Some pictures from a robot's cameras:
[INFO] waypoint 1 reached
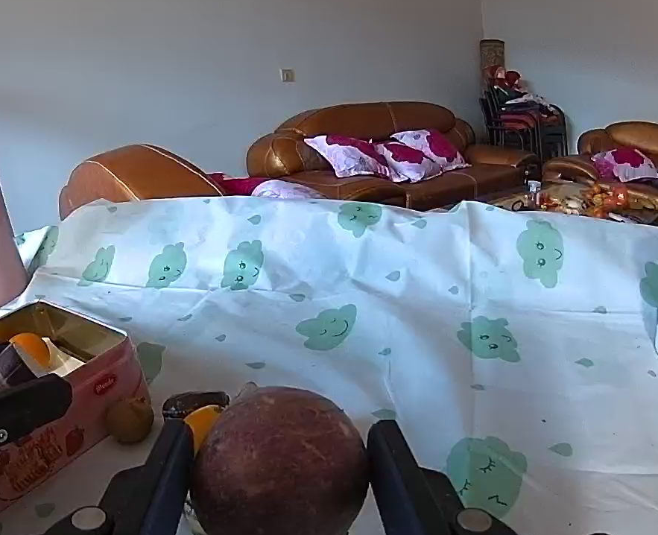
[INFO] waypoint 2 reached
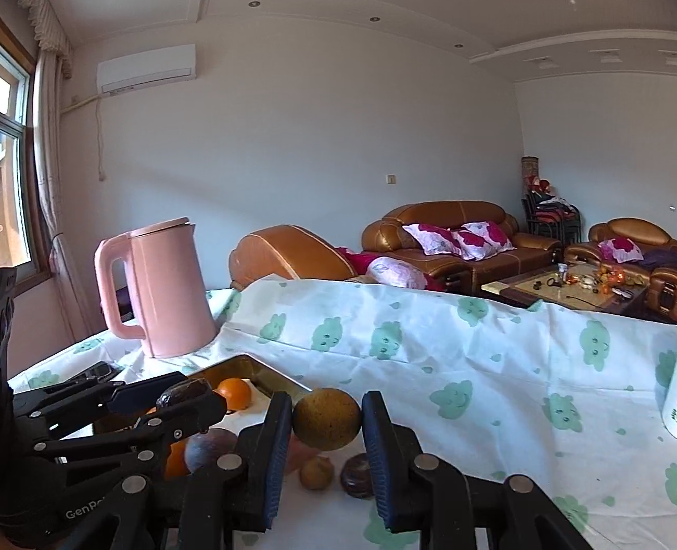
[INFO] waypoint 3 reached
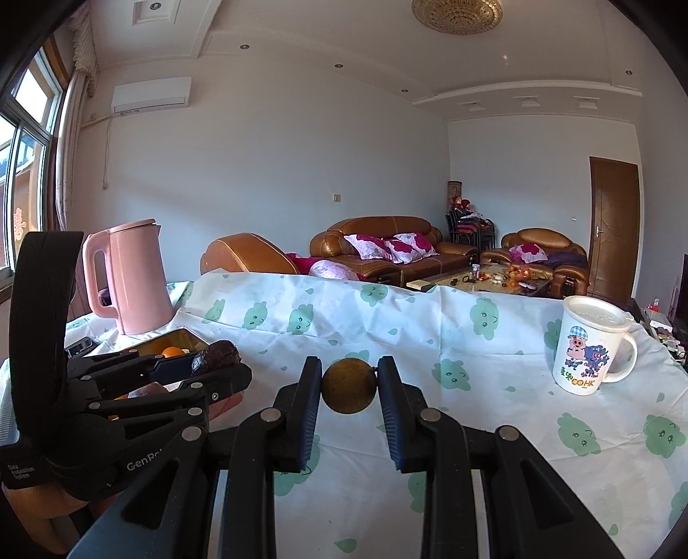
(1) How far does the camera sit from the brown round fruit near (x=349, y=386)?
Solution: 11 cm
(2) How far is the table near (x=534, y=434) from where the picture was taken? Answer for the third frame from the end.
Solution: 22 cm
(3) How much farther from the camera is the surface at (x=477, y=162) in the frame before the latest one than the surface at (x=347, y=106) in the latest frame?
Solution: 77 cm
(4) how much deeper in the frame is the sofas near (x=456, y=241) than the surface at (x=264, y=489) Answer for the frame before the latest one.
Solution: 255 cm
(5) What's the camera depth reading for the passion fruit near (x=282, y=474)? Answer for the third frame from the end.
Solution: 9 cm
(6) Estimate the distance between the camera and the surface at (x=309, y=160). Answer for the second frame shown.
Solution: 264 cm
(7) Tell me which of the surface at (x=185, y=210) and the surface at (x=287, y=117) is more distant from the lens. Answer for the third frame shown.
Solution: the surface at (x=287, y=117)
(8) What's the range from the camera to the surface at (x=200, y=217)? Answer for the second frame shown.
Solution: 231 cm
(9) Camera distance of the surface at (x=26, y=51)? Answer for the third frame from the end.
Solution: 187 cm
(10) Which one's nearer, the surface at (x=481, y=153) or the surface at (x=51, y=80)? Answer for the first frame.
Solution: the surface at (x=51, y=80)
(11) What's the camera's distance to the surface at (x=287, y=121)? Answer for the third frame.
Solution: 238 cm
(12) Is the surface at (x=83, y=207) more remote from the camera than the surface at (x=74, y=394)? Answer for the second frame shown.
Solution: yep
